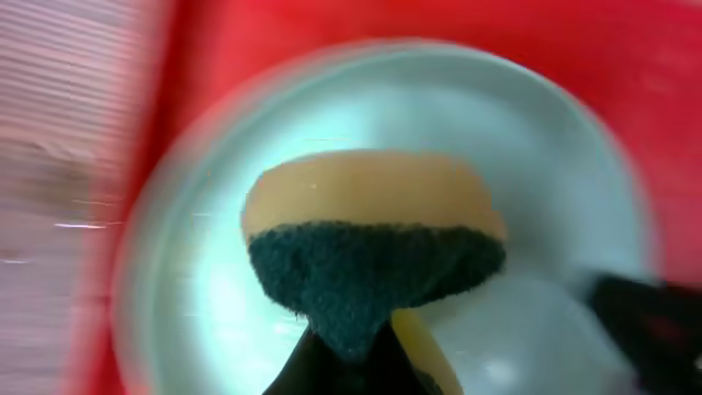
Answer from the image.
From where the picture was taken, the surface at x=483, y=334 is about 15 centimeters away.
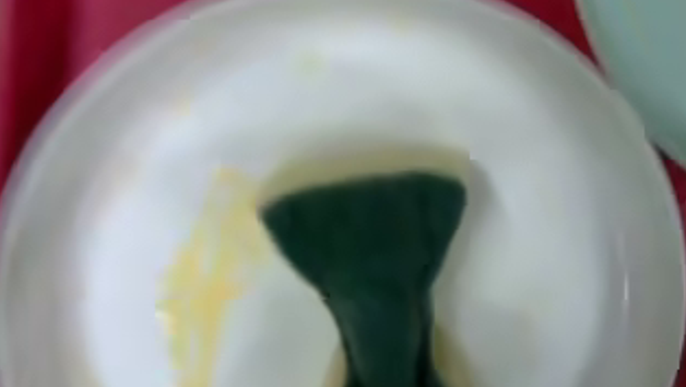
From where the picture was taken, the surface at x=208, y=372 is about 21 centimeters away.
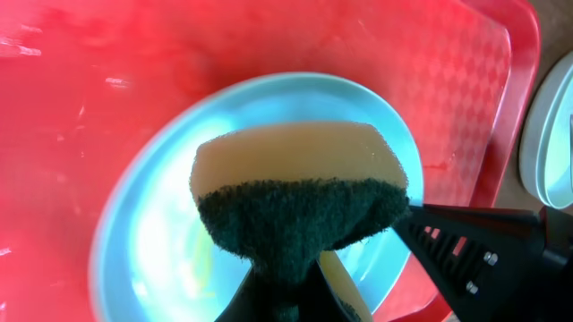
From where the picture was taken, the sponge at pixel x=300, y=191 is about 6 centimeters away.
